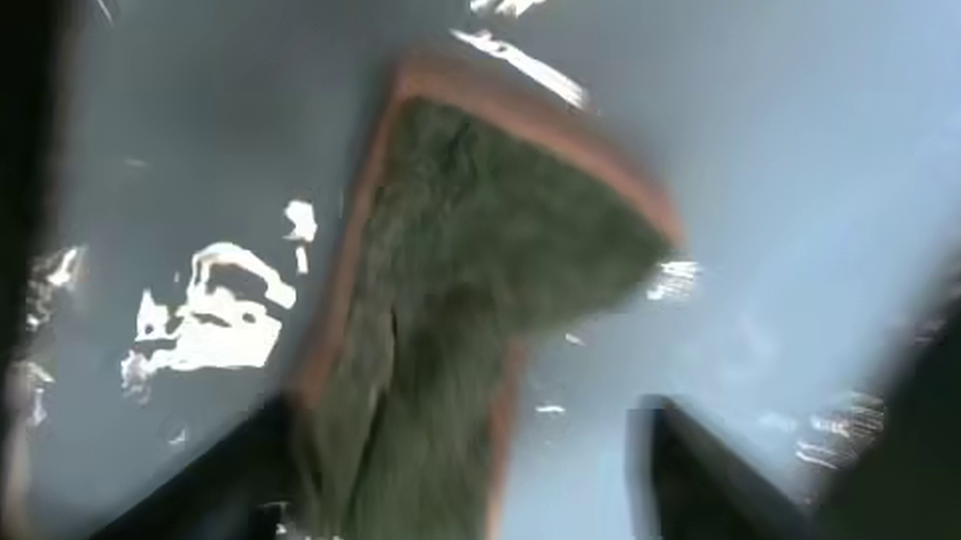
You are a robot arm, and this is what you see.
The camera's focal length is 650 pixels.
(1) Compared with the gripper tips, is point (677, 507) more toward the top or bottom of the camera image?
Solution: bottom
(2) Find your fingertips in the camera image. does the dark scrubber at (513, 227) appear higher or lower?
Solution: higher
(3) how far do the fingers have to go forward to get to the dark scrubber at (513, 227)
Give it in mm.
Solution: ~22 mm
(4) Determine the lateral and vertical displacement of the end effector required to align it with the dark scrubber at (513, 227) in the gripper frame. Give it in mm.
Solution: 8 mm to the right; 21 mm up
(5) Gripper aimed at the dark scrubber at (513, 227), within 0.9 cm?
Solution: no
